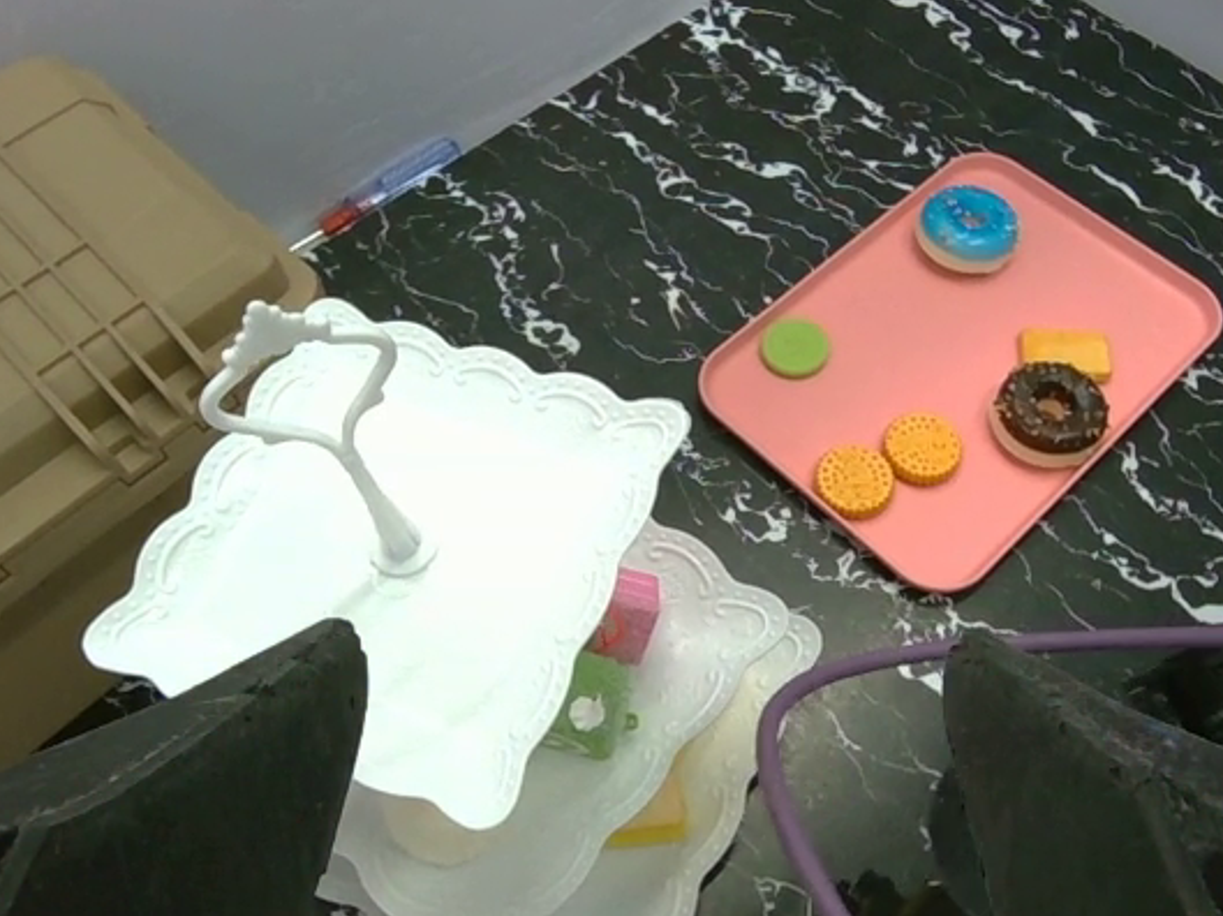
Input: To make the chocolate donut near (1048, 410)'s bounding box enclose the green disc near (796, 341) as well, do you extend it on the left or right side?
Output: left
Input: If a vertical line swept across the image from right to left, which would it hit last: the green disc near (796, 341) or the chocolate donut near (1048, 410)?
Output: the green disc
